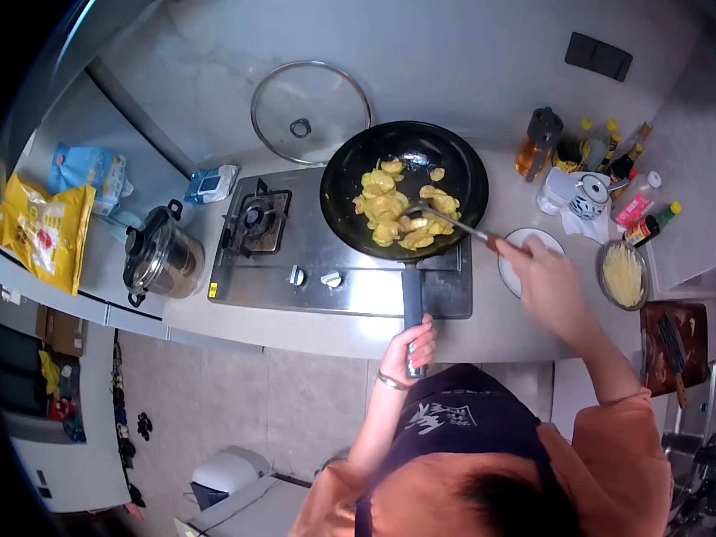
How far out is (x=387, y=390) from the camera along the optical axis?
376 mm

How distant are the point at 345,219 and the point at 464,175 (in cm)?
26.0

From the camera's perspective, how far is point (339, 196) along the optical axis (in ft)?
1.889

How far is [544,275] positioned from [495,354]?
0.343 m

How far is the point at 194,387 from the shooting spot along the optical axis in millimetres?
1609

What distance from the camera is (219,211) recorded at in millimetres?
850

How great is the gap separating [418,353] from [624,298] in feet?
1.859

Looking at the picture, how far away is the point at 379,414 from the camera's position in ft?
1.238

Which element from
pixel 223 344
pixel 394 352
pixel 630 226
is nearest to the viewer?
pixel 394 352

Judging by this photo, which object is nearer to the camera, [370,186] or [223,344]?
[370,186]

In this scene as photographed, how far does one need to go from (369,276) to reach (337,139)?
1.541 feet

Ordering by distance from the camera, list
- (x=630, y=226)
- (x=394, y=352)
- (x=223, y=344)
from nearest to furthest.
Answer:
(x=394, y=352) < (x=630, y=226) < (x=223, y=344)

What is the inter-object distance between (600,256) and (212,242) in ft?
3.738

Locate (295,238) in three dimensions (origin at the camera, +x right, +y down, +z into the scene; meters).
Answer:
(-0.168, -0.078, 0.717)

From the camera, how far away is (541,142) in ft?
1.630

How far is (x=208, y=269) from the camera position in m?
0.768

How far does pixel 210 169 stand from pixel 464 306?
96.9cm

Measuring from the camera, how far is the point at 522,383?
4.240ft

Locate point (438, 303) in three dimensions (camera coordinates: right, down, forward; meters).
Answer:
(0.170, 0.074, 0.563)

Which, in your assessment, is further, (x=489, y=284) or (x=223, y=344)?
(x=223, y=344)

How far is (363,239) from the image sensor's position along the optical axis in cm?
55.9

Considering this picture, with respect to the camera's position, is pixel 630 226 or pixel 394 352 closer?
pixel 394 352

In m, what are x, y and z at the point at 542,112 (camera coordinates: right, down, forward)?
(0.421, -0.380, 0.467)
